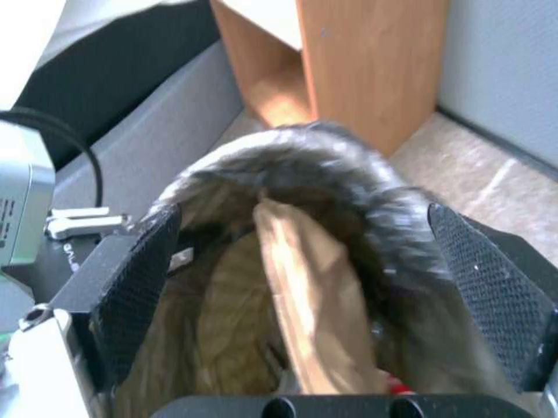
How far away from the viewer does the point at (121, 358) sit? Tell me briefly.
Looks like 7.8 cm.
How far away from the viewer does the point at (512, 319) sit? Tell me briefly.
Looks like 7.8 cm.
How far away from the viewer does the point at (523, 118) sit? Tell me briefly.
Looks like 49.8 cm.
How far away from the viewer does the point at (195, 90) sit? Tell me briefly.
Looks like 71.0 cm.
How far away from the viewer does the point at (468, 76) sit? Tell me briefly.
Looks like 54.0 cm.
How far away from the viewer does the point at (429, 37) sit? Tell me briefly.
Looks like 51.0 cm.
